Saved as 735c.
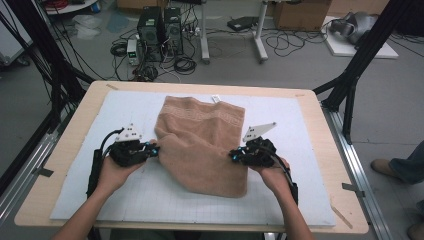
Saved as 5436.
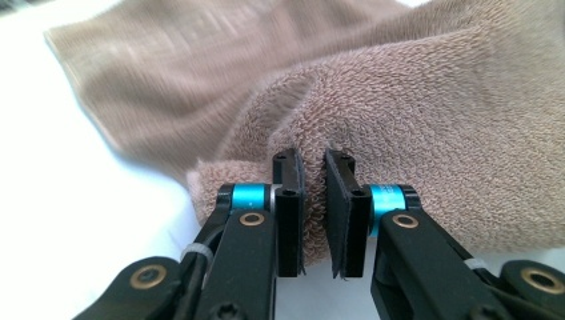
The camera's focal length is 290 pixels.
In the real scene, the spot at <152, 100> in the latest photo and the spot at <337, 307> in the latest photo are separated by 185 millimeters, point to point.
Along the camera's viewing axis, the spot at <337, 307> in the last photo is 148 millimeters out.
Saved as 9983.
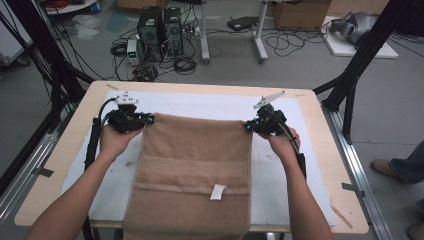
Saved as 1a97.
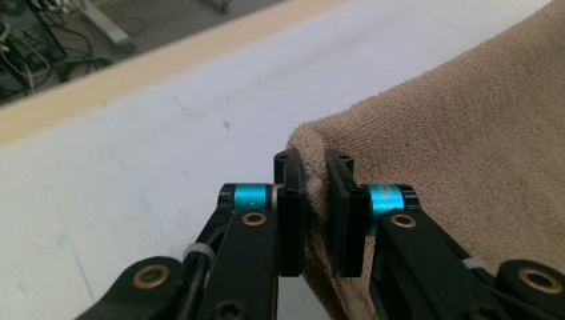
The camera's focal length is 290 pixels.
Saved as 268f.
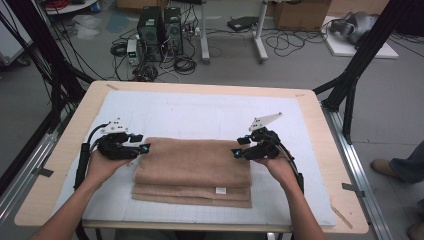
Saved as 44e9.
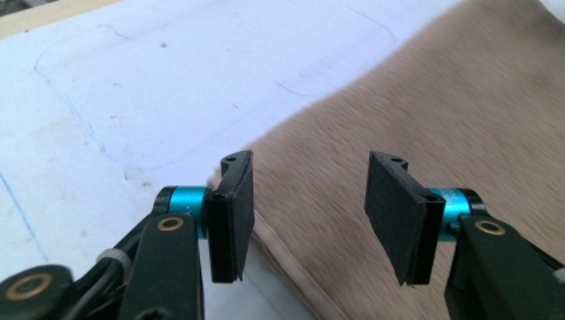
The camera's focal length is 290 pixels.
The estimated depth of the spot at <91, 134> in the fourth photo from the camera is 254 millimeters.
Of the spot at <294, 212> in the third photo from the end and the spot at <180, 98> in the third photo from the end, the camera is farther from the spot at <180, 98> in the third photo from the end.
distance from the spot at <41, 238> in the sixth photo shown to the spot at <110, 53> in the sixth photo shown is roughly 161 millimeters
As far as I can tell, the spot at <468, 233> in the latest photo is 66 millimeters from the camera.
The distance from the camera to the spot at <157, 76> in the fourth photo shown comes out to 299 millimeters.
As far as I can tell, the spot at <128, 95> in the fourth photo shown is 282 millimeters from the camera.
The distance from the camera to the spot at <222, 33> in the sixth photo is 271 millimeters.
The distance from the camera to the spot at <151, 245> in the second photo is 160 millimeters.
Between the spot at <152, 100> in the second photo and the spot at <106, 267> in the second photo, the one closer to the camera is the spot at <106, 267> in the second photo.
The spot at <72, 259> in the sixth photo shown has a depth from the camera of 149 millimeters.
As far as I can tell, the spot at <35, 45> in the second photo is 255 millimeters from the camera.
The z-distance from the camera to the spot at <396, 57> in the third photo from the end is 328 millimeters.
